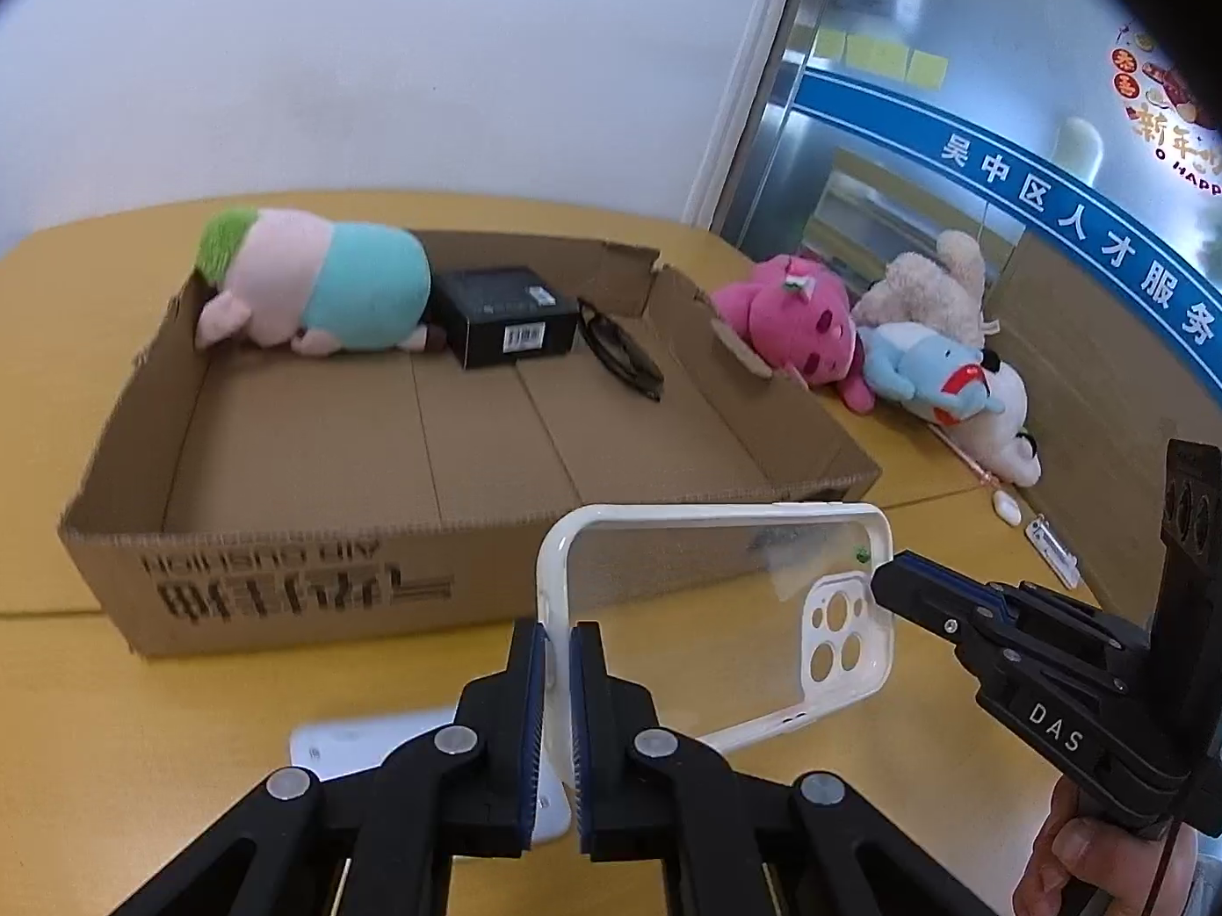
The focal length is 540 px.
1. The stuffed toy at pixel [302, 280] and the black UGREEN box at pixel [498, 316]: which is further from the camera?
the black UGREEN box
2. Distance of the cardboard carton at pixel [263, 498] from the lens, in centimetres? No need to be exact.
about 27 cm
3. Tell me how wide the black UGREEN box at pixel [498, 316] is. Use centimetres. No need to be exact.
about 12 cm
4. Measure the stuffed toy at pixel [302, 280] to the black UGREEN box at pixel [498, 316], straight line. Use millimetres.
about 149 mm
